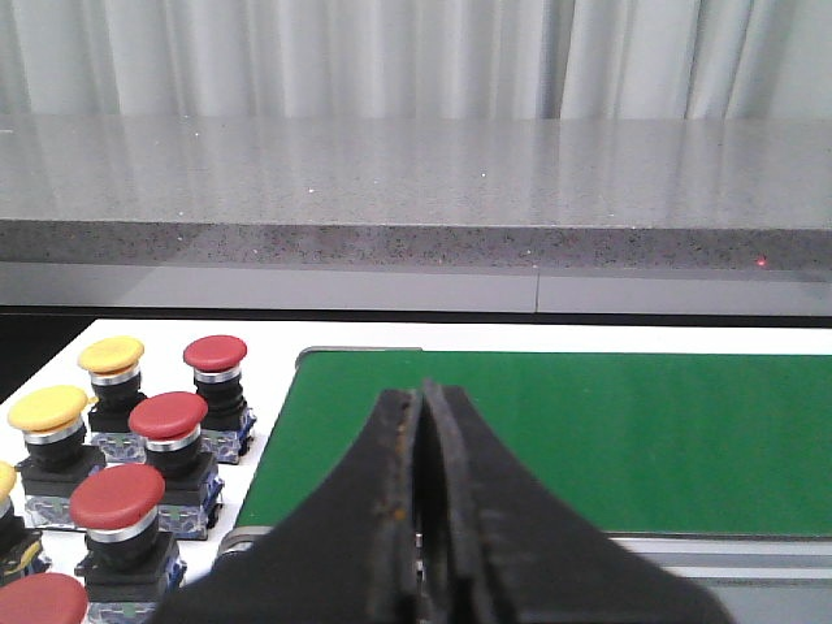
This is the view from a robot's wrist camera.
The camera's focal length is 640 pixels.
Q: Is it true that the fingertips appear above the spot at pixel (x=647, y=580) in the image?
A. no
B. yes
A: B
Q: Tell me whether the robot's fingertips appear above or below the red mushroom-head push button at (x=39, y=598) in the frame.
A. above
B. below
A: A
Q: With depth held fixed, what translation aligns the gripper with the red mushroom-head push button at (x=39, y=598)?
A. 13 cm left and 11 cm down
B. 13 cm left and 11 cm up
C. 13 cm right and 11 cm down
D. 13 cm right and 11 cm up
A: A
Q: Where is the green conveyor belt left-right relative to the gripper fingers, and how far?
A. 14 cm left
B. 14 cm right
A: B
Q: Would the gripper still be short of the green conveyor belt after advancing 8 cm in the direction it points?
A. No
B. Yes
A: B
